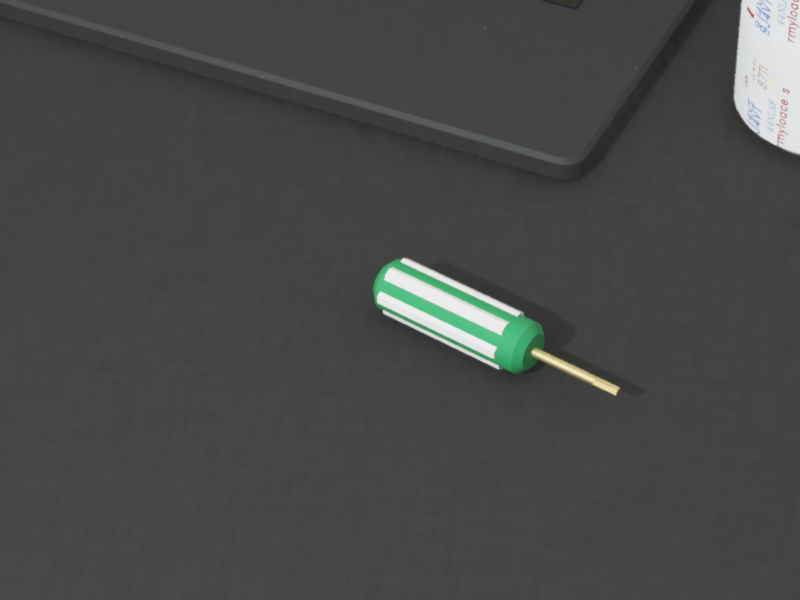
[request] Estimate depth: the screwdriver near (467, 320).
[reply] Roughly 846 millimetres.
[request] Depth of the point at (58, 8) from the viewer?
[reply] It's roughly 1014 millimetres from the lens.
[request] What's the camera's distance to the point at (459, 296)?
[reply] The depth is 852 millimetres.
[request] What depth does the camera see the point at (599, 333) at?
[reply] Approximately 867 millimetres.
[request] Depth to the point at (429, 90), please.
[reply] 962 millimetres or so.
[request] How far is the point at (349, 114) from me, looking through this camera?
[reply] Estimated at 964 millimetres.
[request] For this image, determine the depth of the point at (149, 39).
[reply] Its depth is about 995 millimetres.
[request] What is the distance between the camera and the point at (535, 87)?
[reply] About 961 millimetres.
